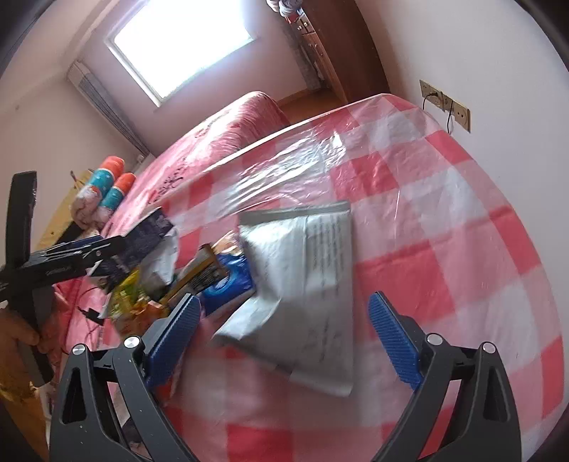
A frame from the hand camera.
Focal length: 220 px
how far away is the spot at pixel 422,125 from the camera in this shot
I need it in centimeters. I'd estimate 18.7 centimeters.
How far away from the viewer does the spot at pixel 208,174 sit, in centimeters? Depth: 33.8 centimeters.
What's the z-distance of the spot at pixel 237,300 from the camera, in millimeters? Roughly 165 millimeters from the viewpoint.
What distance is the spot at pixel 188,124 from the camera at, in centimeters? Approximately 226.3 centimeters.
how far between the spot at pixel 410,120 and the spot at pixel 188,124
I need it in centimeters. Roughly 275.9 centimeters.
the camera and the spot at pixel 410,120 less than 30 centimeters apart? Yes
